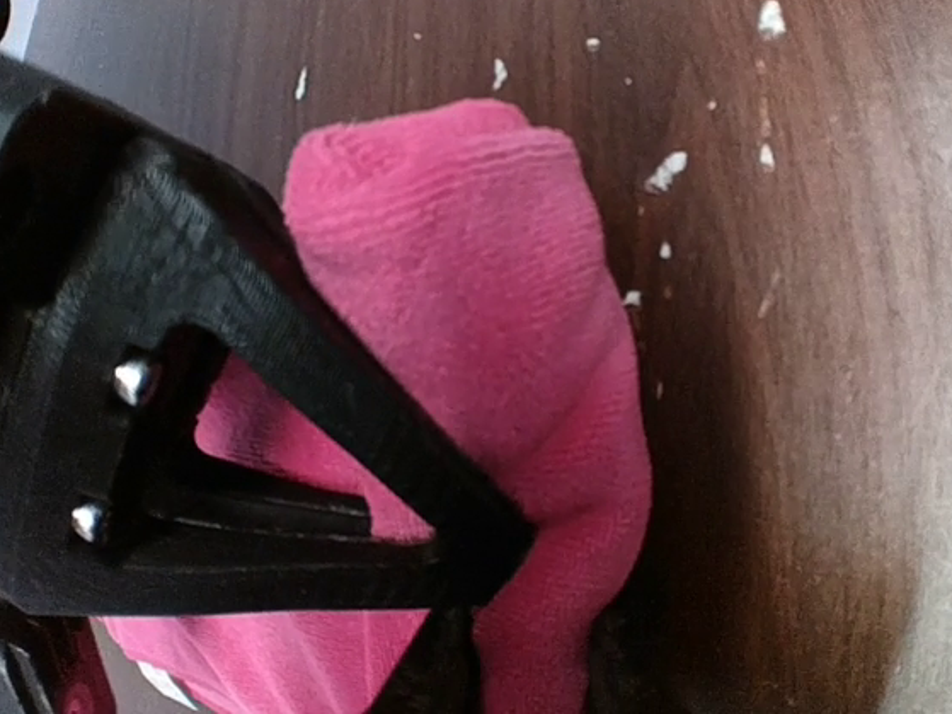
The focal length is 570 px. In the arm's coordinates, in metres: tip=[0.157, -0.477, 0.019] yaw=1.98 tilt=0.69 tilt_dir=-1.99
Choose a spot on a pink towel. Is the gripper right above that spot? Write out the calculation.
Pink towel: at (445, 227)
Spot straight below the gripper: (528, 619)
Offset right in the picture ≈ 0.003 m
Offset up in the picture ≈ 0.063 m
Picture right, in the arm's axes = (cos(yaw), sin(yaw)) = (cos(1.98), sin(1.98)) = (-0.398, 0.917)
Picture up, in the arm's axes = (-sin(yaw), cos(yaw)) = (-0.917, -0.398)
Move = offset right · picture right + offset up · picture up = 0.003 · (-0.398, 0.917) + 0.063 · (-0.917, -0.398) = (-0.059, -0.022) m
Goal = tip + move = (0.157, -0.477) + (-0.059, -0.022) = (0.098, -0.499) m
Distance to move = √((-0.059)² + (-0.022)²) = 0.063 m
Lined up (within 0.02 m)? 0.063 ≥ 0.02, so no
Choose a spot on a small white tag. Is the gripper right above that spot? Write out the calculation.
Small white tag: at (164, 684)
Spot straight below the gripper: (528, 619)
Offset right in the picture ≈ -0.168 m
Offset up in the picture ≈ -0.089 m
Picture right, in the arm's axes = (cos(yaw), sin(yaw)) = (cos(1.98), sin(1.98)) = (-0.398, 0.917)
Picture up, in the arm's axes = (-sin(yaw), cos(yaw)) = (-0.917, -0.398)
Move = offset right · picture right + offset up · picture up = -0.168 · (-0.398, 0.917) + (-0.089) · (-0.917, -0.398) = (0.148, -0.119) m
Goal = tip + move = (0.157, -0.477) + (0.148, -0.119) = (0.305, -0.596) m
Distance to move = √(0.148² + (-0.119)²) = 0.190 m
Lined up (within 0.02 m)? 0.190 ≥ 0.02, so no
